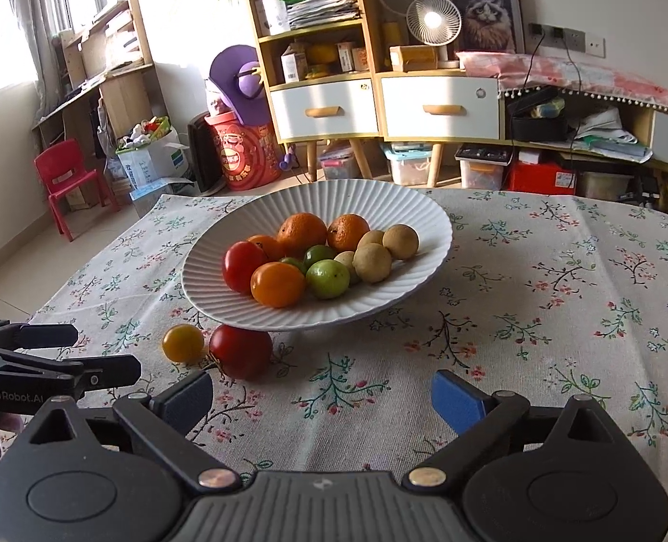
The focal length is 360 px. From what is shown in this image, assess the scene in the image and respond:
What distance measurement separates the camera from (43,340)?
0.189 metres

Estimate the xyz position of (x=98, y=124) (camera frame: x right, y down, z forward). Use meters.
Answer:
(-1.175, -0.764, 1.406)

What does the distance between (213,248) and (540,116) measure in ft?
3.319

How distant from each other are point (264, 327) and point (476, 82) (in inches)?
40.18

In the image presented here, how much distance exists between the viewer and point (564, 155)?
2.951ft

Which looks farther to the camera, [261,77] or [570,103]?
[261,77]

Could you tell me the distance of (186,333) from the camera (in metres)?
0.235

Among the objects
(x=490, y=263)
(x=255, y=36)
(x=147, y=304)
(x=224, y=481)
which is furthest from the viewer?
(x=255, y=36)

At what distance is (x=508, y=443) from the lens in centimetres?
6.9

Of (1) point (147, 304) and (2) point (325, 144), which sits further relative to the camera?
(2) point (325, 144)

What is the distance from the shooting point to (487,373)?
19.1 centimetres

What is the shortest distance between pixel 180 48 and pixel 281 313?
1747 millimetres

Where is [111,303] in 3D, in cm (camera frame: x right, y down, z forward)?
(-22.9, 3.1, 31.6)

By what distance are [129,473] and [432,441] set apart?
152 mm

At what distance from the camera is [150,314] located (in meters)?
0.291

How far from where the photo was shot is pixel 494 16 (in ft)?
2.991

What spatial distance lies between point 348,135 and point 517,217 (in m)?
0.927

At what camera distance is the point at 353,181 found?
349mm

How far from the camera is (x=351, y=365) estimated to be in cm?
21.1

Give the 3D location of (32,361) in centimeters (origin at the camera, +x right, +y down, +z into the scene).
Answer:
(-15.3, 4.4, 12.8)

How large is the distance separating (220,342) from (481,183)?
3.651 ft

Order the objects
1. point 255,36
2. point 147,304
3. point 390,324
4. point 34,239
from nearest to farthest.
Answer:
point 390,324, point 147,304, point 255,36, point 34,239

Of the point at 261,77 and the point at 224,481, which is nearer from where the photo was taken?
the point at 224,481
